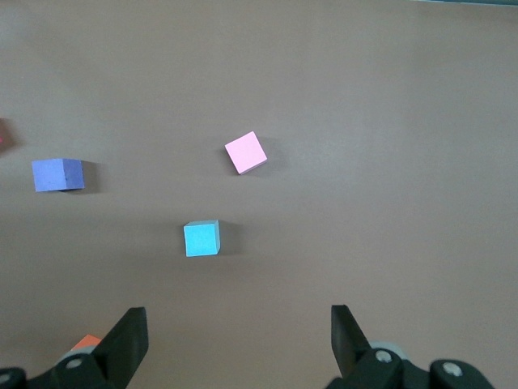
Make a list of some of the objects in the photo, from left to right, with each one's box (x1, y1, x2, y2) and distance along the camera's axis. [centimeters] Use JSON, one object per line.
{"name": "blue cube", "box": [32, 159, 85, 192], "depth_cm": 59.4}
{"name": "orange cube", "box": [72, 335, 101, 350], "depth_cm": 66.0}
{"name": "blue cube", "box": [184, 220, 220, 257], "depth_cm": 58.7}
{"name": "pink cube", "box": [225, 131, 267, 174], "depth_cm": 59.1}

